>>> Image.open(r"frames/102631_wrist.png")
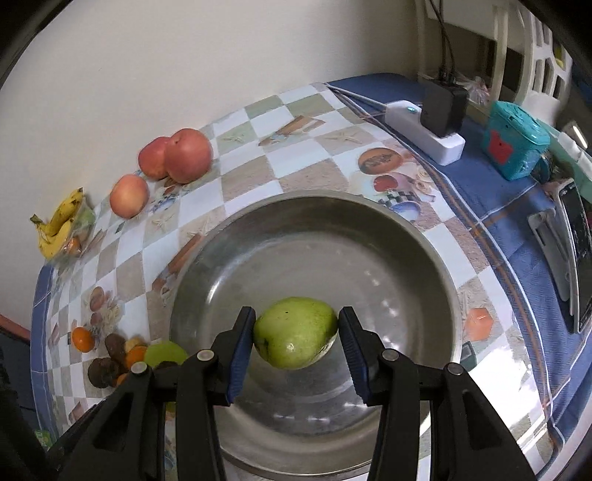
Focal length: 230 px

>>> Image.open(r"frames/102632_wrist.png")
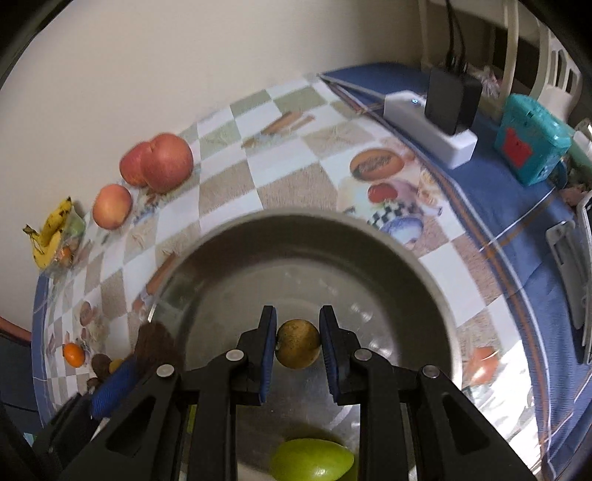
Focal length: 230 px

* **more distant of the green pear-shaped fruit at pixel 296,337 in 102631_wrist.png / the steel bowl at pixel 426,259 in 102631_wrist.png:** the steel bowl
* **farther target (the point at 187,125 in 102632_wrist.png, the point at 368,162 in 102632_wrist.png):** the point at 187,125 in 102632_wrist.png
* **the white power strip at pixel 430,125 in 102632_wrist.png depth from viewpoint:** 17.3 cm
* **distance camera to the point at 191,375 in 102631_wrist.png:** 6.5 cm
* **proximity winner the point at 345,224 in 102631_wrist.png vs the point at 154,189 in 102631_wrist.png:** the point at 345,224 in 102631_wrist.png
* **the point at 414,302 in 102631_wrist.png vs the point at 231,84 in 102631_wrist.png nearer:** the point at 414,302 in 102631_wrist.png
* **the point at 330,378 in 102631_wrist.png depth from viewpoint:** 15.5 cm
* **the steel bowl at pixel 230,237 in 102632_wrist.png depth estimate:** 17.3 cm
